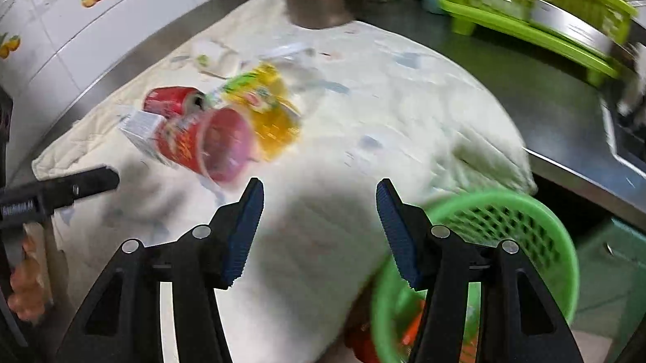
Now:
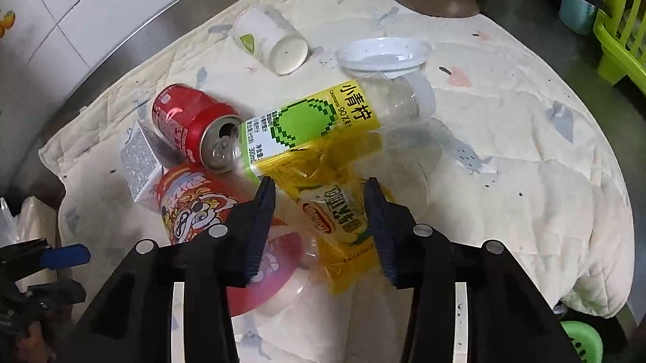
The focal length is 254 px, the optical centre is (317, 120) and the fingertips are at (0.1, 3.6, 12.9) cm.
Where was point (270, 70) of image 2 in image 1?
[218, 77]
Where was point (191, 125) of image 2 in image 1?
[177, 99]
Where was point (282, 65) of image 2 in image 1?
[226, 70]
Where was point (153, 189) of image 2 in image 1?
[155, 133]
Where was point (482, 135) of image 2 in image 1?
[349, 78]
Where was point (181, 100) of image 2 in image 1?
[165, 93]
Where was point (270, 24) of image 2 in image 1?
[215, 46]
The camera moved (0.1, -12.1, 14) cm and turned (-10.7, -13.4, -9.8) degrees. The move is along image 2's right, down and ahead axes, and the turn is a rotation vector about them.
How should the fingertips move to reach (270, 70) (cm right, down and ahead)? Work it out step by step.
Match in image 1: (218, 77)
Lens distortion: too large to triangulate
Estimated depth ≈ 29.2 cm
Right of the camera ≈ -5.5 cm
Down from the camera ≈ -5.9 cm
Offset = (right, down, depth) - fingertips = (-5.5, -5.9, 29.2) - (0.1, 3.6, 12.9) = (-5.6, -9.5, 16.3) cm
Is that point where the fingertips would close? no
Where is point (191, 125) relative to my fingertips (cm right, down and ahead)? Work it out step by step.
Match in image 1: (177, 99)
Lens distortion: too large to triangulate
Estimated depth ≈ 19.2 cm
Right of the camera ≈ -10.4 cm
Down from the camera ≈ 0.4 cm
Offset = (right, down, depth) - fingertips = (-10.4, 0.4, 19.2) - (0.1, 3.6, 12.9) = (-10.5, -3.2, 6.3) cm
Is that point where the fingertips would close? no
